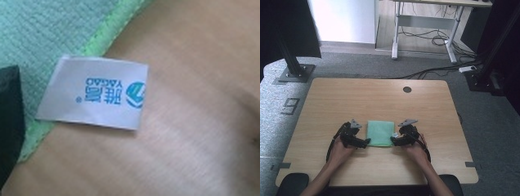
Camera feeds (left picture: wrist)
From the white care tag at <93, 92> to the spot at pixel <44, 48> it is 2.1 cm.
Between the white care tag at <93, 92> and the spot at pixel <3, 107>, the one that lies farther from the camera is the white care tag at <93, 92>.
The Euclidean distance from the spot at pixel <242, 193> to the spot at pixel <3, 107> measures 7.2 cm.
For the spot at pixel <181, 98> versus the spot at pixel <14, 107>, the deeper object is the spot at pixel <181, 98>.
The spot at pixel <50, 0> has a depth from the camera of 9.2 cm.
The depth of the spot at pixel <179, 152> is 10.3 cm.
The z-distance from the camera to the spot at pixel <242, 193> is 10.0 cm.
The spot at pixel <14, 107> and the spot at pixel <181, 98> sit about 5.3 cm from each other.
